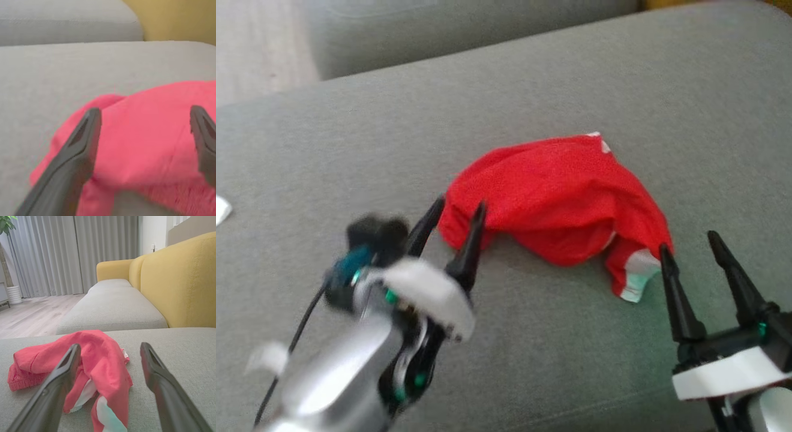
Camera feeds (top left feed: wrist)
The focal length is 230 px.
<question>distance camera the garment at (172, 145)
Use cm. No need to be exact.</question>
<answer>17 cm from the camera.</answer>
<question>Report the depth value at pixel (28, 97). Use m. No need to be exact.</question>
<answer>Approximately 0.28 m.</answer>
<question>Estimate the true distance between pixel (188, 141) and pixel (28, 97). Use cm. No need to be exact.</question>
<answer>Approximately 19 cm.</answer>
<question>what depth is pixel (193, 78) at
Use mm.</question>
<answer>397 mm or so.</answer>
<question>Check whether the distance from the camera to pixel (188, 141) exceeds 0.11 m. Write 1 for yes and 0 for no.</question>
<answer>1</answer>
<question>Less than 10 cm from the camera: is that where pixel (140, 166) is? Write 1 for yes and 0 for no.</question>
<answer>0</answer>
